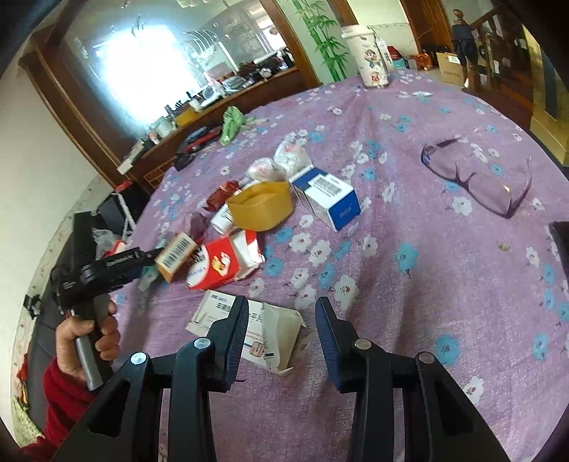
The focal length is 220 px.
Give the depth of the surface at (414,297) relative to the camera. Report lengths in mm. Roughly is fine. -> It's 141 mm away.
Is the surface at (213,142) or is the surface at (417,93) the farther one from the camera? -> It would be the surface at (213,142).
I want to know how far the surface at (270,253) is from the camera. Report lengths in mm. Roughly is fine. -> It's about 236 mm away.
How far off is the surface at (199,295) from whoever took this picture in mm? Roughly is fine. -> 245 mm from the camera.
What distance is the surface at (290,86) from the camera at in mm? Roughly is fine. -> 701 mm, roughly.
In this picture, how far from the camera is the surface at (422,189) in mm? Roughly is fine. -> Estimated at 192 mm.
